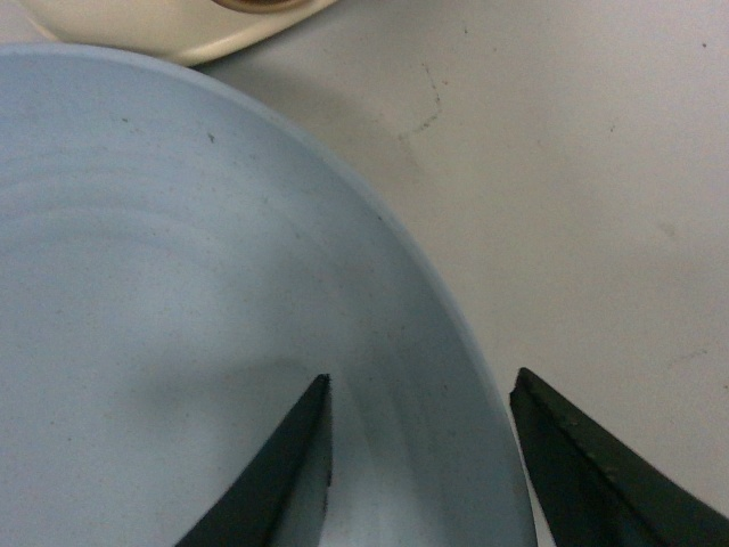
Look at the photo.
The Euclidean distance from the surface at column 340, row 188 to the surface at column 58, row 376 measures 3.5 inches.
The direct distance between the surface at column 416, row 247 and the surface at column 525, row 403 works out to 1.5 inches.
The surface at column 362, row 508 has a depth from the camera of 4.1 inches.
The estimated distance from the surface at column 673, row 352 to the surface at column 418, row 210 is 2.7 inches.
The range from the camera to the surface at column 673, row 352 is 4.1 inches.
